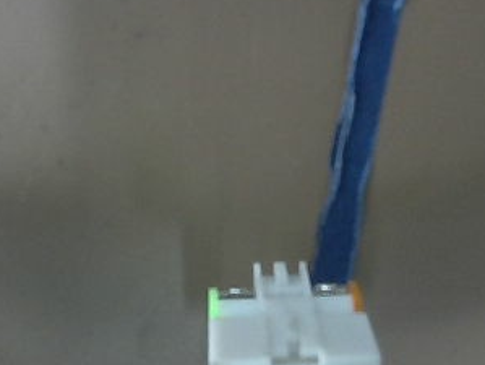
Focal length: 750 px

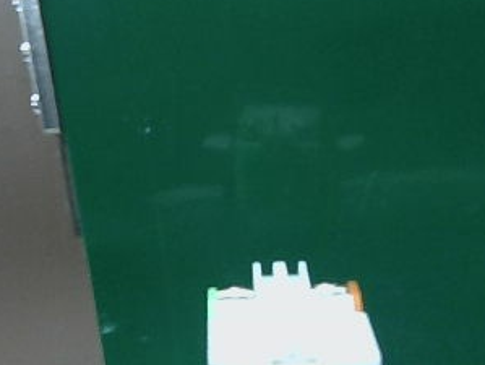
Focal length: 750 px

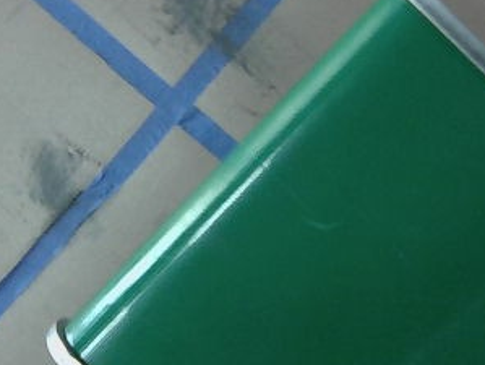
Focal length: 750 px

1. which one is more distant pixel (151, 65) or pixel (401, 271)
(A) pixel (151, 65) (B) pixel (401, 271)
A
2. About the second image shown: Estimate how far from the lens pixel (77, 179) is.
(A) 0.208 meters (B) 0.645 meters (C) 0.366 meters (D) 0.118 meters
A
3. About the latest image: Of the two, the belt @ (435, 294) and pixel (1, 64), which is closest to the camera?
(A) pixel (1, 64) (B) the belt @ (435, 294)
B
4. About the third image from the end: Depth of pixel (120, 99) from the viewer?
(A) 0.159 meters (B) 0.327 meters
A
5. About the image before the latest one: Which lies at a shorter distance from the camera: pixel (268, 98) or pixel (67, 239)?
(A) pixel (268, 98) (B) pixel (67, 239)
A
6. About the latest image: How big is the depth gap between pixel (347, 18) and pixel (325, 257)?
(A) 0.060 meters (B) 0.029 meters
A
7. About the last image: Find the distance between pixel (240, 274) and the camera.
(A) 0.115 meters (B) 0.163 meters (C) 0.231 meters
C
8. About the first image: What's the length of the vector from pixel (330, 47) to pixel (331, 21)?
0.005 meters.
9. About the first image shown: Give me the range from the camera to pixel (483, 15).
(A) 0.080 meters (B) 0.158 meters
B
